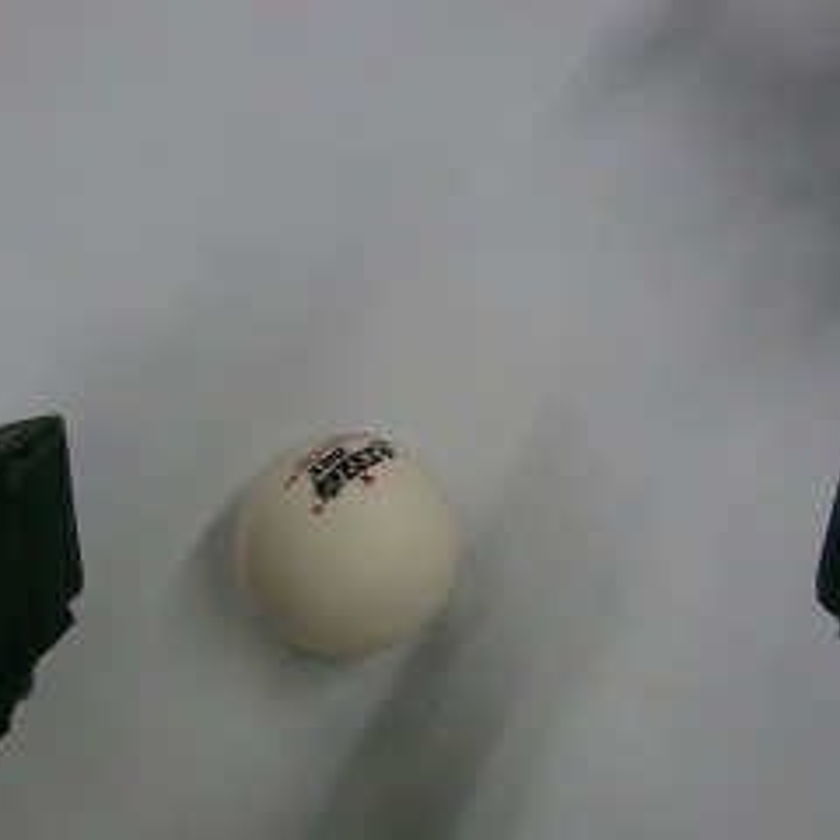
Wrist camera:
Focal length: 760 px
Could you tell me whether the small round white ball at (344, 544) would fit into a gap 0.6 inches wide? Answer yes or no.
No
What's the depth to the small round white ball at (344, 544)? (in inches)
4.7 inches
